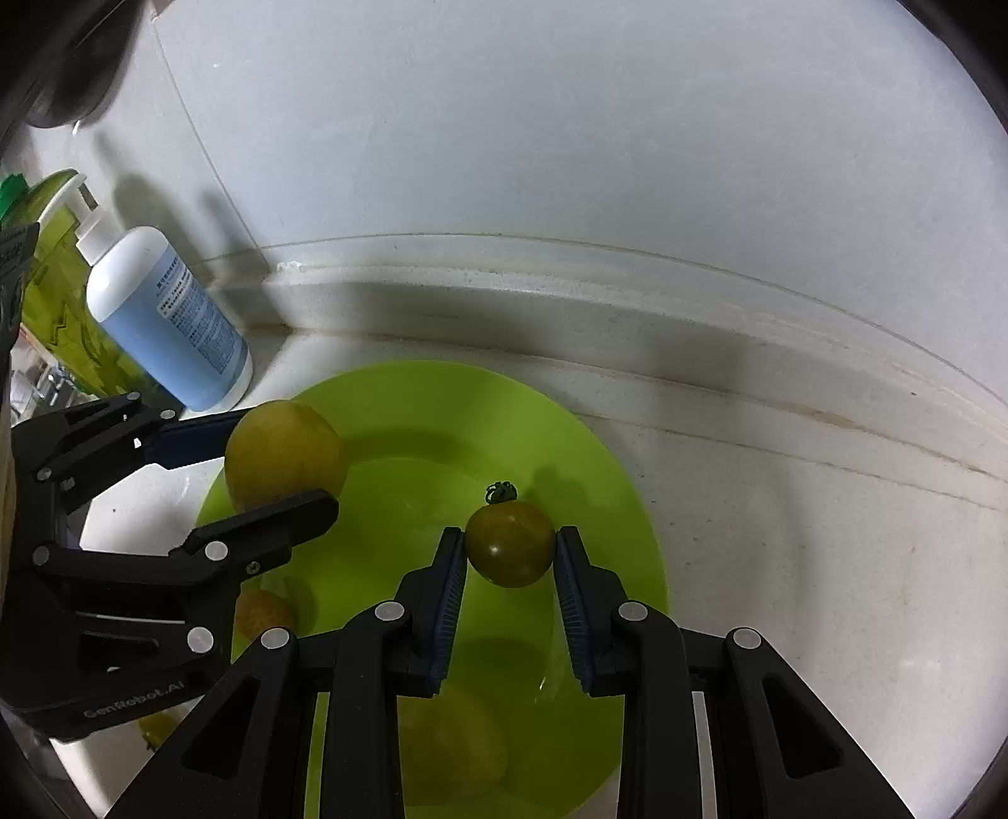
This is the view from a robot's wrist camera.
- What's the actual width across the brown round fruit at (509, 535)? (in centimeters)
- 2.8 cm
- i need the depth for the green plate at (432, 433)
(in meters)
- 0.167 m
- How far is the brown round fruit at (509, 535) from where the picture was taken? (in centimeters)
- 11.0 cm
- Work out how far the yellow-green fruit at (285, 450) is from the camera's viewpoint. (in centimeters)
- 11.5 cm
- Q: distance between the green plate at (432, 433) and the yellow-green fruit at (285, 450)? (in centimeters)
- 6.7 cm
